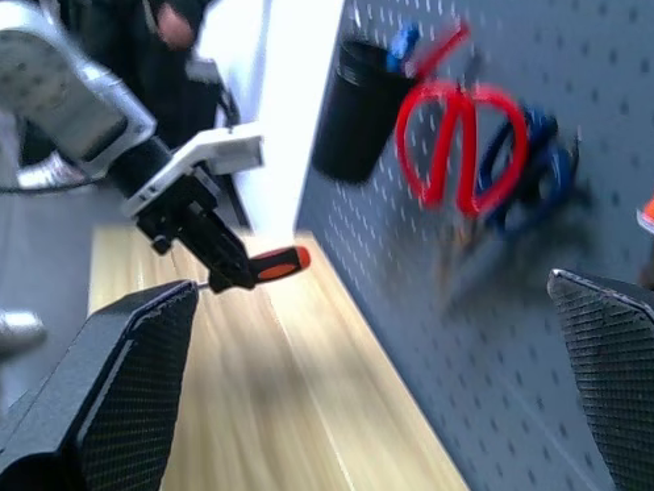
**Question:** Checking: how far is the surface at (50, 84) from the surface at (116, 129), in m?
**Answer:** 0.050

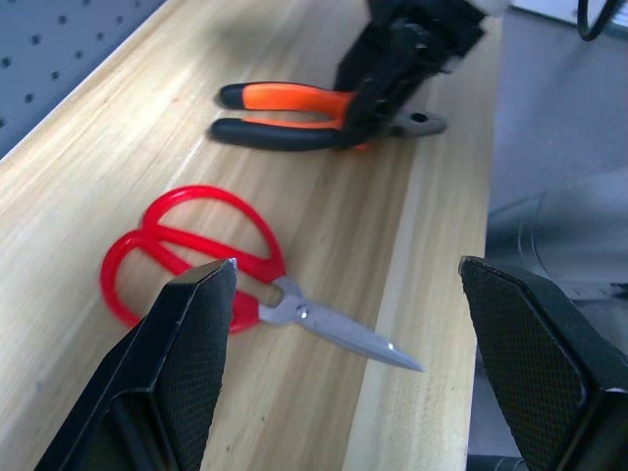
**Question:** Checking: how far is the surface at (616, 353) from the surface at (180, 102), in m?
**Answer:** 0.276

